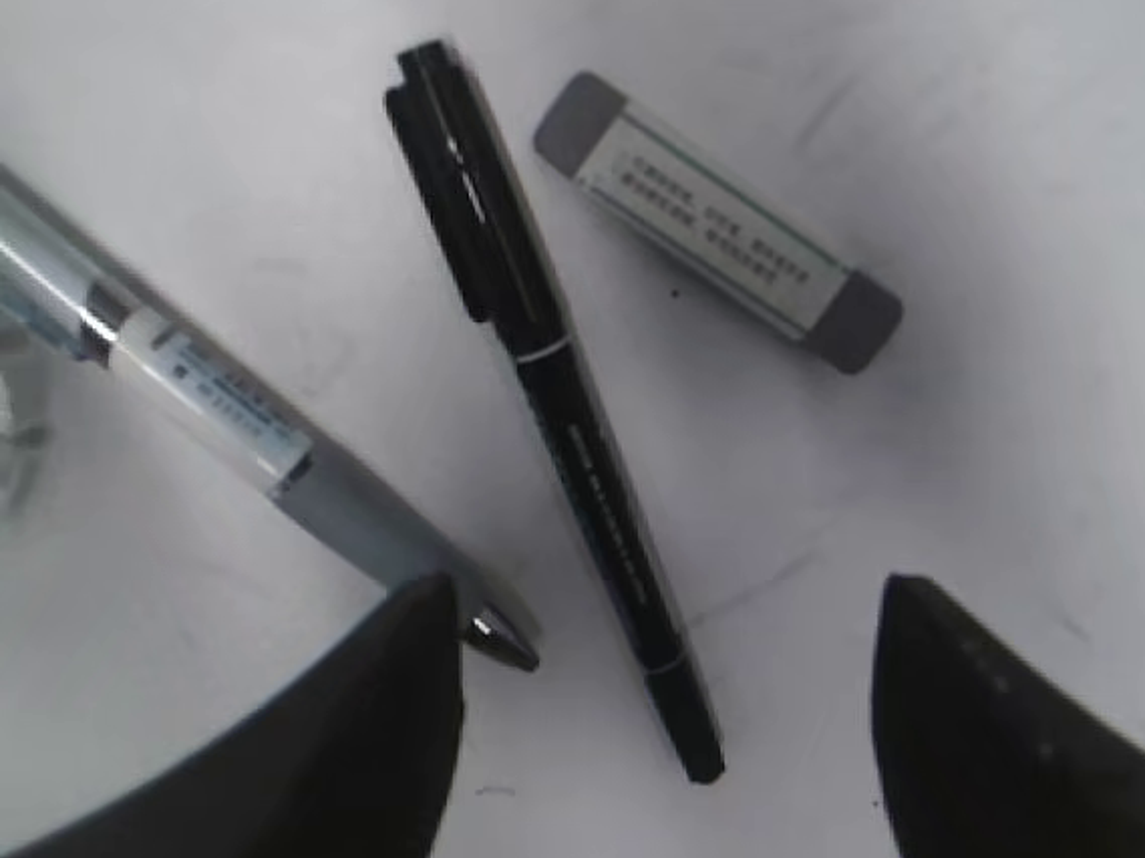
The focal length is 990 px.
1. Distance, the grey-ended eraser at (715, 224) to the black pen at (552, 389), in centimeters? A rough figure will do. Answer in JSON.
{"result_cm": 4}
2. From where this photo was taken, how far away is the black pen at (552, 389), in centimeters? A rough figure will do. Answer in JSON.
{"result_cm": 16}
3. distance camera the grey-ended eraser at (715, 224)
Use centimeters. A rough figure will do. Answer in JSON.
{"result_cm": 16}
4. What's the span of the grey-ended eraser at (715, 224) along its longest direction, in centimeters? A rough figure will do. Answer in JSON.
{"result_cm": 7}
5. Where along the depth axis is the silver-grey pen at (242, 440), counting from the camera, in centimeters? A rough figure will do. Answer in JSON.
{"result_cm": 16}
